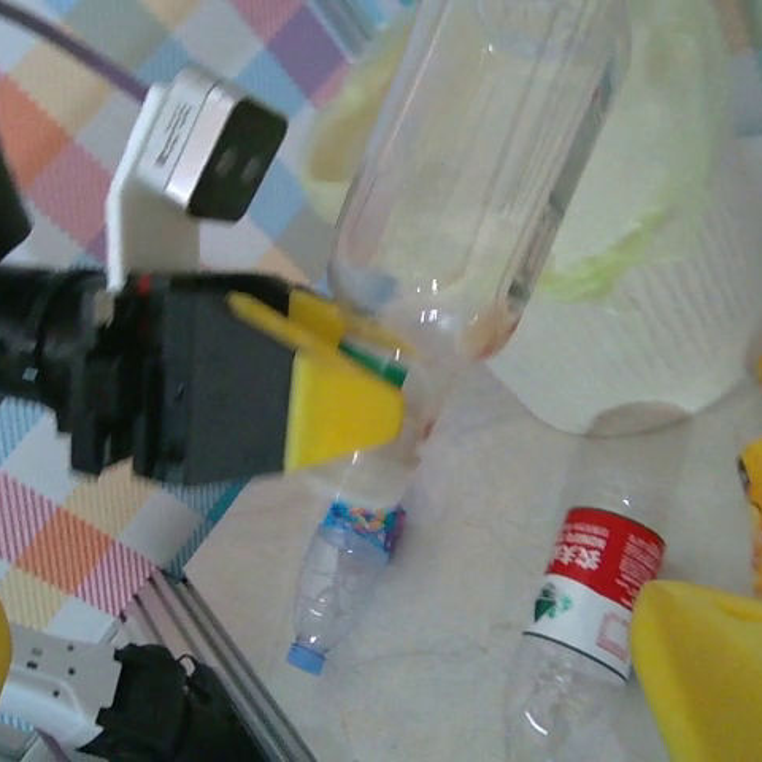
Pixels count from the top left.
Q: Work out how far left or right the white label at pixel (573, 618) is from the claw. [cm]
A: 16 centimetres right.
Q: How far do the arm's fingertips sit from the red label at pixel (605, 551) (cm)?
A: About 35 centimetres.
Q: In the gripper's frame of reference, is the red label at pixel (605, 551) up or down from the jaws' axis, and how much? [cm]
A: 19 centimetres down.
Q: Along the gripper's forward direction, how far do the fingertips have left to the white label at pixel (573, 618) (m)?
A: About 0.20 metres.
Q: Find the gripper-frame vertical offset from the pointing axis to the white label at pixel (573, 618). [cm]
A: 22 centimetres down.
